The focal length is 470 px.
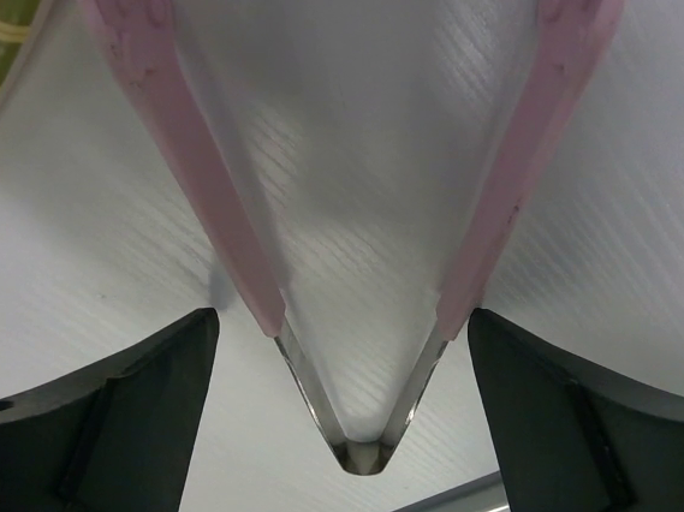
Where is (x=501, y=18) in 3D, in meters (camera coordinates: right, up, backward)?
(0.034, 0.050, -0.099)

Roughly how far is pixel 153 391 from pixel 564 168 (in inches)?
4.39

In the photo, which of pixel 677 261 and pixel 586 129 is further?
pixel 677 261

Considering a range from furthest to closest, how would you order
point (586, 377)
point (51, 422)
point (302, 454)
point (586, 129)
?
1. point (302, 454)
2. point (586, 129)
3. point (586, 377)
4. point (51, 422)

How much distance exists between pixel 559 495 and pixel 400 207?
75 mm

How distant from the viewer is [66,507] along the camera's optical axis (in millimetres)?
72

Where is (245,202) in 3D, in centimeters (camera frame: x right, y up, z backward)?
(-2.6, 1.4, -12.8)

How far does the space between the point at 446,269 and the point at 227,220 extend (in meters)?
0.06

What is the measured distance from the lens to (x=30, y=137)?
0.392 feet

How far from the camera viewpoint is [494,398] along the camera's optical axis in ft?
0.42

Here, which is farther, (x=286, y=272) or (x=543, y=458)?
(x=286, y=272)

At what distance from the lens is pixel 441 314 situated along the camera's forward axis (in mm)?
145

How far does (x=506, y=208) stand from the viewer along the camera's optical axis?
0.385ft

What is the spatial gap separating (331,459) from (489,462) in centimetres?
6.7

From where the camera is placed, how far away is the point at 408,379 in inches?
6.60

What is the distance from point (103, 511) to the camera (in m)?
0.08

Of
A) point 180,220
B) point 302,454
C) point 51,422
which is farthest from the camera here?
point 302,454

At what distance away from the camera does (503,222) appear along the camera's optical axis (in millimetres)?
120

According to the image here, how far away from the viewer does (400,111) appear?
0.11 meters

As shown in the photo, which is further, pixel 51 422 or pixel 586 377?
pixel 586 377

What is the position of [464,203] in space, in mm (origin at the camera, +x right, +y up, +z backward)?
(33, 14, -126)

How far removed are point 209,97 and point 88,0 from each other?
1.25 inches

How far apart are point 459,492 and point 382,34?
0.645 feet
